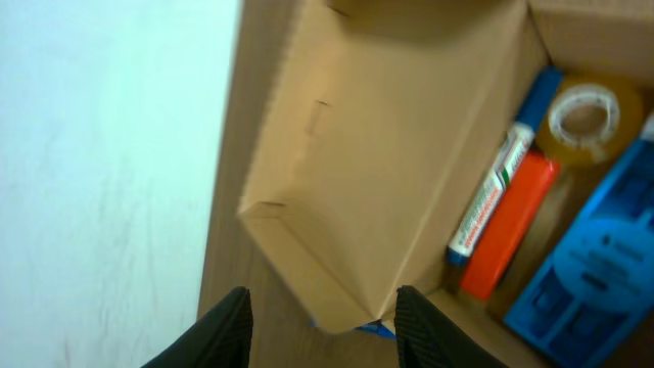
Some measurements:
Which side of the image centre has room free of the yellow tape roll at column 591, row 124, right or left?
Left.
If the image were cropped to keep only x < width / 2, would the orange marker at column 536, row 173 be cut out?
Yes.
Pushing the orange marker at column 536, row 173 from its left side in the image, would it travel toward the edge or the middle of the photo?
The edge.
